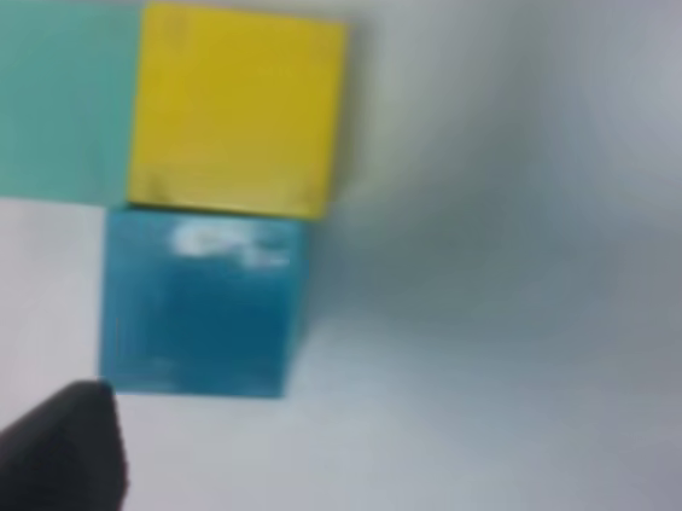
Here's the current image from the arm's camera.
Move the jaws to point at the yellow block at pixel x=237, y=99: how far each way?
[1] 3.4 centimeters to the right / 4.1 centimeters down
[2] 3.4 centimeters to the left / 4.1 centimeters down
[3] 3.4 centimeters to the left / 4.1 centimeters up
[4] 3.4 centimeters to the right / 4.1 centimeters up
[3]
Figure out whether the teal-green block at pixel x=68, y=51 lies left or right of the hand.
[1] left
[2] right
[1]
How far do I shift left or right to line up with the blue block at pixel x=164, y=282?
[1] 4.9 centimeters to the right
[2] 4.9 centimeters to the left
[2]
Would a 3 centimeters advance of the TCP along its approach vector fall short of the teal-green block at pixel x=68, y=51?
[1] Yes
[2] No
[1]
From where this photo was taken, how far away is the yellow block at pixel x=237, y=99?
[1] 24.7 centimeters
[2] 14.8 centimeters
[2]
